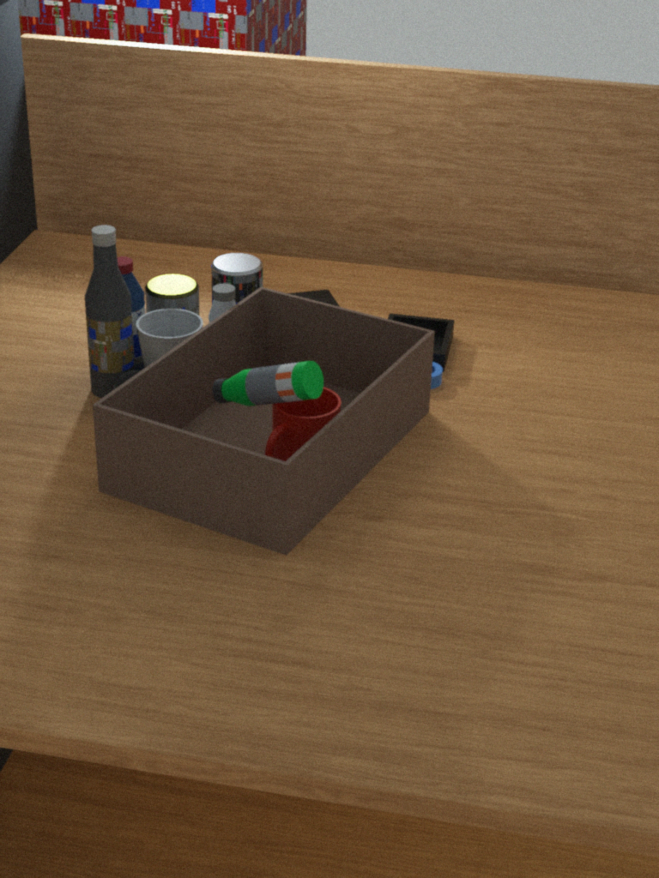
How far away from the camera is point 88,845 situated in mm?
2399

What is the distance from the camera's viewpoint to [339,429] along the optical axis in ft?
5.369

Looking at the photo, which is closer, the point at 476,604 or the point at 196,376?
the point at 476,604

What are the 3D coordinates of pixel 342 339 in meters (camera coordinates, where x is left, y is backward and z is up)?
(-0.018, -1.895, 0.134)

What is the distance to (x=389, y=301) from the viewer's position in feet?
7.149

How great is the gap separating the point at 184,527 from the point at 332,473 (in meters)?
0.182

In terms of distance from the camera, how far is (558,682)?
4.663ft

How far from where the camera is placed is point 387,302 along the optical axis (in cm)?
217.6

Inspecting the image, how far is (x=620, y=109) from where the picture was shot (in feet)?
7.033

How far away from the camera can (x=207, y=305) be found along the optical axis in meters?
2.151

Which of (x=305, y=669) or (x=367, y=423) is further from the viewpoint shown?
(x=367, y=423)

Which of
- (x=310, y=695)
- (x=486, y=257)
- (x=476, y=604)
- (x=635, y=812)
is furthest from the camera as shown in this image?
(x=486, y=257)

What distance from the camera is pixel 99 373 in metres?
1.879

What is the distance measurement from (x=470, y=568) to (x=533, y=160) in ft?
2.849

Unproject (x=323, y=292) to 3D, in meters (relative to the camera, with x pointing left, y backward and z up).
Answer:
(0.010, -2.144, 0.221)

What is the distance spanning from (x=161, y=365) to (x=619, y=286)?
88.0 centimetres

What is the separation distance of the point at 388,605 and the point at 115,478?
376 mm
